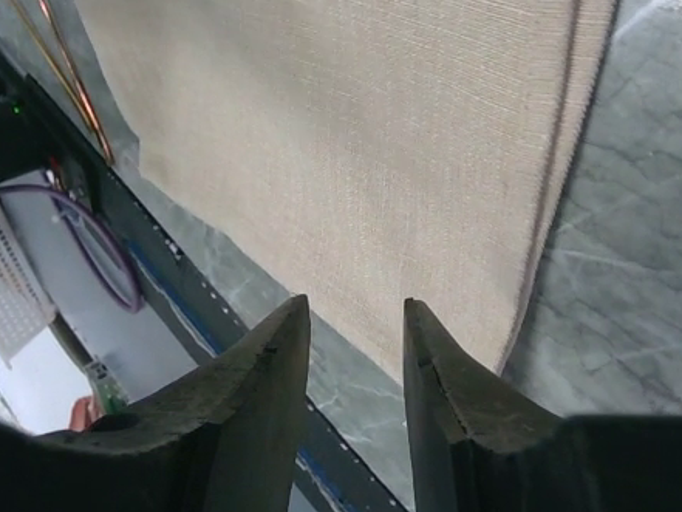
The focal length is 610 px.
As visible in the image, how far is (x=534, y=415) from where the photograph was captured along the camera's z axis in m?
0.08

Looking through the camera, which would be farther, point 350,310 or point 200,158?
point 200,158

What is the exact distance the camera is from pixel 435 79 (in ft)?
0.58

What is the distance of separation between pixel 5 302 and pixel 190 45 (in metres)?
0.88

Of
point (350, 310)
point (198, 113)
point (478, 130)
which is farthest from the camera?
point (198, 113)

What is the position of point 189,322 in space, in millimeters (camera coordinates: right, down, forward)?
(-114, 50, 470)

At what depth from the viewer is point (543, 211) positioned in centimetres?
16.9

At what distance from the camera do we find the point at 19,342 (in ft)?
3.42

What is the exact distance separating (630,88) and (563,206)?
0.126 feet

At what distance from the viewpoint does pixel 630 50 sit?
0.13 metres

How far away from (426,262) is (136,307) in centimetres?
39.3

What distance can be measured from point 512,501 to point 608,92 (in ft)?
0.39

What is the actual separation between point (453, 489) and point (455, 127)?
0.444 feet

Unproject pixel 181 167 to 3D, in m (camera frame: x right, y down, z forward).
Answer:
(-0.091, -0.051, 0.354)

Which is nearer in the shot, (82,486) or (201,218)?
(82,486)

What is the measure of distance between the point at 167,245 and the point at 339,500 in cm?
20.9

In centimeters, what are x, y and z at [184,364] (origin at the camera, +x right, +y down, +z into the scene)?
(-13.6, 9.5, 54.4)

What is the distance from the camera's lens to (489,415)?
0.256 feet

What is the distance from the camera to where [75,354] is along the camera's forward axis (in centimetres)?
115.8

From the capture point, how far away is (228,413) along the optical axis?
0.266 ft

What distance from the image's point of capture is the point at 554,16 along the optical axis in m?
0.14

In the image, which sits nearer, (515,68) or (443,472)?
(443,472)

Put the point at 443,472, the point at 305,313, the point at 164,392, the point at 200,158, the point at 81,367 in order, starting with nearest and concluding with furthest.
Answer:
the point at 443,472 → the point at 164,392 → the point at 305,313 → the point at 200,158 → the point at 81,367
